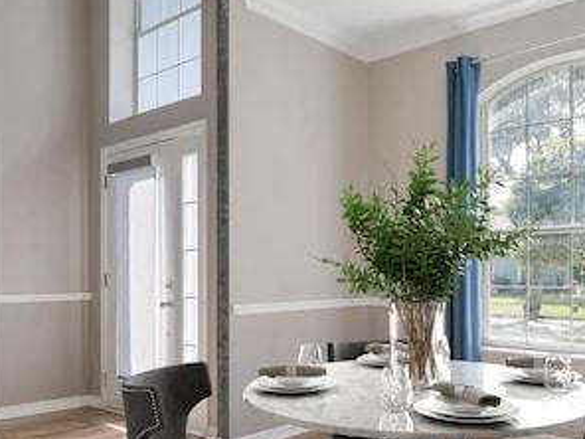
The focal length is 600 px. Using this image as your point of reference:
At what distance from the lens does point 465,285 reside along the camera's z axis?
4109mm

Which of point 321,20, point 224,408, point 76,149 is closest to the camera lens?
point 224,408

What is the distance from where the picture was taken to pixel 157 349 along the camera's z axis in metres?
4.70

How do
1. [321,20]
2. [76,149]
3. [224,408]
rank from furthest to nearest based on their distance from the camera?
1. [76,149]
2. [321,20]
3. [224,408]

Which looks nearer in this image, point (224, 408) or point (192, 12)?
point (224, 408)

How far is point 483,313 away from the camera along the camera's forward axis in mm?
4254

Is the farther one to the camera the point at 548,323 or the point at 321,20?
the point at 321,20

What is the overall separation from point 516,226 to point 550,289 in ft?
1.62

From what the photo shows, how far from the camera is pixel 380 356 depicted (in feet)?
8.63

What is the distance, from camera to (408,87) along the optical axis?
15.8 feet

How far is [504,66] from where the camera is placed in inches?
167

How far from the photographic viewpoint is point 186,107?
454cm

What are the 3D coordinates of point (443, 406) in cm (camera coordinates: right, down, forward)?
(45, 55, 170)

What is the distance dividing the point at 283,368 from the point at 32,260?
367 centimetres

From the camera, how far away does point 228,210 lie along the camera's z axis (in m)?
4.00

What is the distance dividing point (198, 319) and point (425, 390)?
2.62 meters

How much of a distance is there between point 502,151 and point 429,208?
8.33 feet

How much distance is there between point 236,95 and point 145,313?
1.92m

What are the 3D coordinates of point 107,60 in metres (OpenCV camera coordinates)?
(-1.58, -1.35, 5.45)

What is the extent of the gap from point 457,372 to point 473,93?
253 cm

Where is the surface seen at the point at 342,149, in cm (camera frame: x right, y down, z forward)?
(42, -55, 487)

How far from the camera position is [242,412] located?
13.0 feet

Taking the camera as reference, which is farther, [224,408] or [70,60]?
[70,60]
